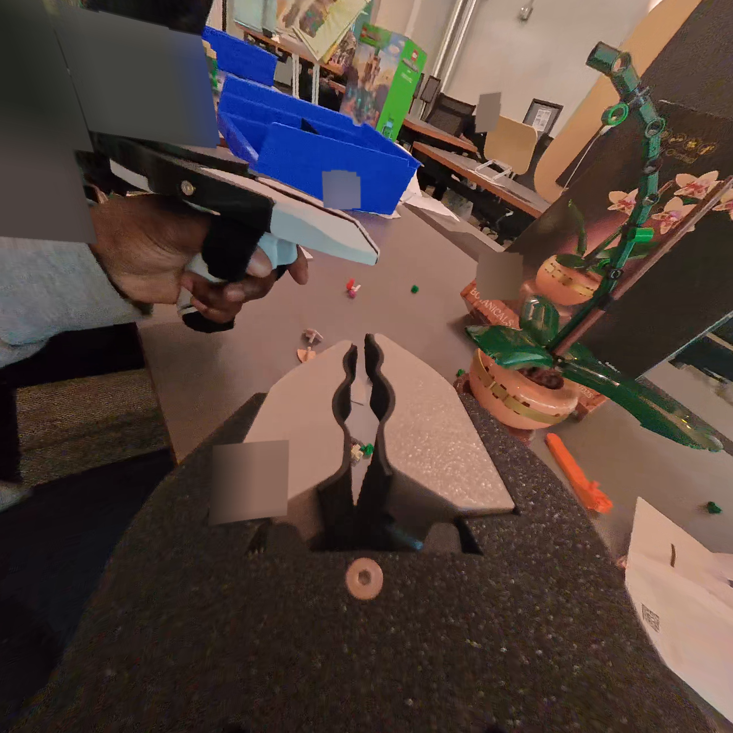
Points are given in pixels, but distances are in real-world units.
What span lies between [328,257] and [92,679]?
0.42 meters

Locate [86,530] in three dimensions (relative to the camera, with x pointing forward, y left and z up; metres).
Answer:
(0.242, 0.220, -0.129)

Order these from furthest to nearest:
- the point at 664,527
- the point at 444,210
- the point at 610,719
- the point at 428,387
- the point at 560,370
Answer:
the point at 444,210 > the point at 664,527 > the point at 560,370 > the point at 428,387 > the point at 610,719

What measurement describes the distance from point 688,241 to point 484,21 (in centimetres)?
632.3

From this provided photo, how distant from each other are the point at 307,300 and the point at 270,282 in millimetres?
131

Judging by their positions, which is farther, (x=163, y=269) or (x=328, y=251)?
(x=163, y=269)

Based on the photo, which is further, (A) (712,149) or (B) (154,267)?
(A) (712,149)

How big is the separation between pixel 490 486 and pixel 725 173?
39.8cm

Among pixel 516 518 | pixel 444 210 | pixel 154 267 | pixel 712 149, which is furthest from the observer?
pixel 444 210

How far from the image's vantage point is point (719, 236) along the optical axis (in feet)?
0.86

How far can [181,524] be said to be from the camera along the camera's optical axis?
60mm

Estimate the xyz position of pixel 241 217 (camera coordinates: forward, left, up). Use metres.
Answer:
(0.145, 0.059, 0.070)

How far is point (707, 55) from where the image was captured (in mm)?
322

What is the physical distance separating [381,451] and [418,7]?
661.7 centimetres

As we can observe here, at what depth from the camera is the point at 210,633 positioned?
43 millimetres

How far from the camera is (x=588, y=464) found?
0.29 meters

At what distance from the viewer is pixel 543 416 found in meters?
0.21

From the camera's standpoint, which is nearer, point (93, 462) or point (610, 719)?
point (610, 719)

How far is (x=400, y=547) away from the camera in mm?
176

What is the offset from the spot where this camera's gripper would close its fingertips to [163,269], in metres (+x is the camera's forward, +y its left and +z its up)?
(0.041, 0.120, 0.047)

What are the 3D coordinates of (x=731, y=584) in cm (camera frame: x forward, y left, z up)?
(20.6, -24.5, -14.6)

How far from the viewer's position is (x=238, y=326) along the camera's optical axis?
266 millimetres

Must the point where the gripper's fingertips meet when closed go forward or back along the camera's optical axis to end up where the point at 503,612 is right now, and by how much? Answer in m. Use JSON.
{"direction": "back", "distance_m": 0.097}

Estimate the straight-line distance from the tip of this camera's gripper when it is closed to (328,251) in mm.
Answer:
53

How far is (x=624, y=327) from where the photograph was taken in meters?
0.28

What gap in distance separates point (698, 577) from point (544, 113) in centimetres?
341.5

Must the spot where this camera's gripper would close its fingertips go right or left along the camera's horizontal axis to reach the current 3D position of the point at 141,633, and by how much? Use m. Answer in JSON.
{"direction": "left", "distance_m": 0.031}
